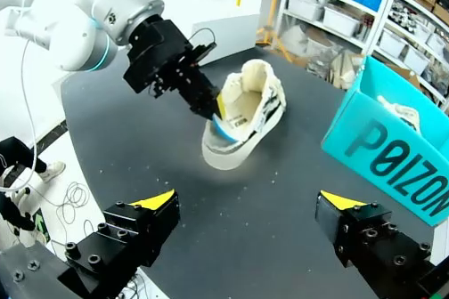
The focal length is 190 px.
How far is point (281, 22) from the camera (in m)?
2.206
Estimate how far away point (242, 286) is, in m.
0.188
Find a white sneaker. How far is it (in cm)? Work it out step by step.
Pixel: (253, 98)
Opposite edges: (218, 168), (270, 65)
Size in the image = √((270 - 218)² + (168 - 65)²) = 115 px
Actual size ≈ 19.4 cm
Depth = focal length · actual size / size in the image = 190 · 19.4 / 115 = 32.1 cm
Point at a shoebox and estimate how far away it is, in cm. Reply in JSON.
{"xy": [394, 160], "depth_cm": 27.2}
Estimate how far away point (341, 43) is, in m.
1.995
